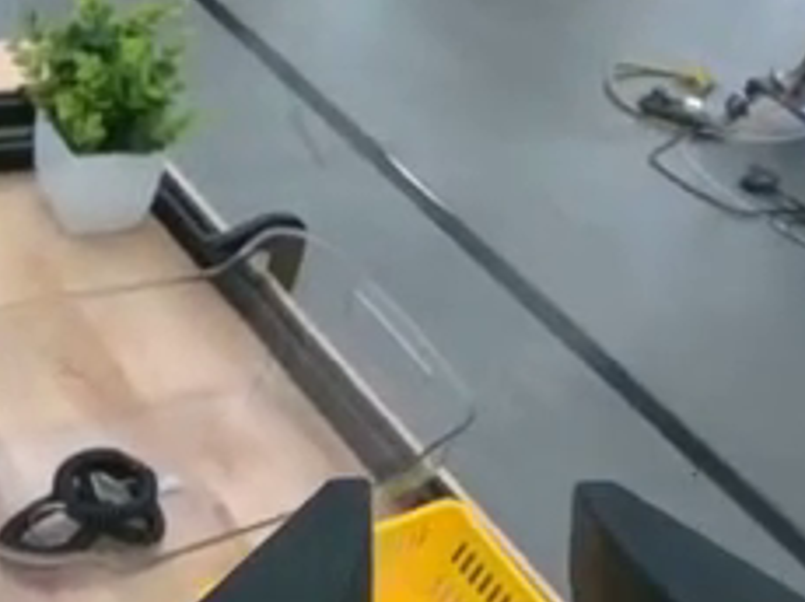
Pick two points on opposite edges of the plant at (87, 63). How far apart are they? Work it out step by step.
True size ≈ 10.1 cm
Endpoints: (21, 72), (184, 51)
Apparent size = sqrt((184 - 21)^2 + (72 - 51)^2) = 164 px
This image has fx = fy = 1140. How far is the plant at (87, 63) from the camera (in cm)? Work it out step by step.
Distance from the camera = focal length * true size / apparent size = 1140 * 10.1 / 164 = 70.2 cm
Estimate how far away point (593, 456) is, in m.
2.15
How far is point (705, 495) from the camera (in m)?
2.15
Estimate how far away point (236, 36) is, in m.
3.15
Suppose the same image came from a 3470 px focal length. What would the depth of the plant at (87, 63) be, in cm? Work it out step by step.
Distance from the camera = focal length * true size / apparent size = 3470 * 10.1 / 164 = 213.7 cm
